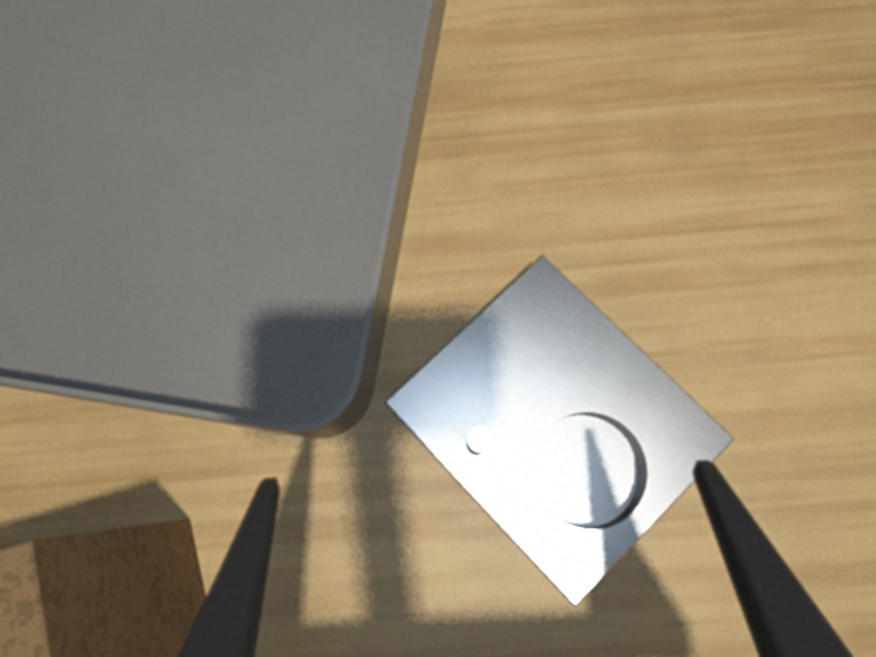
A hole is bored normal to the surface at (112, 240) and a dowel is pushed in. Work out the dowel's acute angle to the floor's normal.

~0°

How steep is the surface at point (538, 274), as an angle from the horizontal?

~0°

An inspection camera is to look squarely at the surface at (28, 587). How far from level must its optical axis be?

~88°

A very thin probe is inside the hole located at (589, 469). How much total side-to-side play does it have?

~1.3 in

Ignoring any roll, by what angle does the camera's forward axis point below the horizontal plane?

~77°

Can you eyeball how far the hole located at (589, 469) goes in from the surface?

~0.4 in

